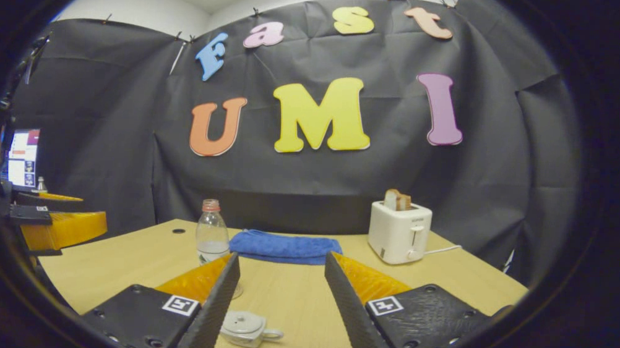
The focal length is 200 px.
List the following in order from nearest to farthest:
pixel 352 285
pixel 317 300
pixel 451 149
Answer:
pixel 352 285
pixel 317 300
pixel 451 149

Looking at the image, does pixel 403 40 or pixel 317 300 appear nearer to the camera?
pixel 317 300

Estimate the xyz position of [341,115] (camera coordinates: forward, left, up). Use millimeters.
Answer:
(669, -117, 233)

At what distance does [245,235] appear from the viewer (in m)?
0.62

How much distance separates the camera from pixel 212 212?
0.30 meters

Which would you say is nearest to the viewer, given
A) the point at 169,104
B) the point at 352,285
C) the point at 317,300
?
the point at 352,285

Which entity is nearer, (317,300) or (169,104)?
(317,300)

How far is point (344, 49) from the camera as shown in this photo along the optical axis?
0.68m

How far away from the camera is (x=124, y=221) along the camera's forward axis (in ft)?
2.02

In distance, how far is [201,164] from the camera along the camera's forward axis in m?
0.78

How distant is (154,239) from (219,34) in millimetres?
1345

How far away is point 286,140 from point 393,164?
393mm

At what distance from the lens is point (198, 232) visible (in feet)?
0.96

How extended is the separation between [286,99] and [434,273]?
80.9 cm

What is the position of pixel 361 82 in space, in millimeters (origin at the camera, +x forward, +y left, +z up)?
(649, -202, 380)

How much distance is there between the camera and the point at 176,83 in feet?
2.88

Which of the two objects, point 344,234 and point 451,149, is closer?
point 451,149

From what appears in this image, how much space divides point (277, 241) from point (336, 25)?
107.7 centimetres

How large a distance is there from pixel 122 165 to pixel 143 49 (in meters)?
0.87

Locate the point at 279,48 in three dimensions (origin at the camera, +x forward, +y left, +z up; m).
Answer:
(0.753, 0.124, 0.671)

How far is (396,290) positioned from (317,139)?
25.35 inches

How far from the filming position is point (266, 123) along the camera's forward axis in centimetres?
73.5

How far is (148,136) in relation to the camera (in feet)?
2.58
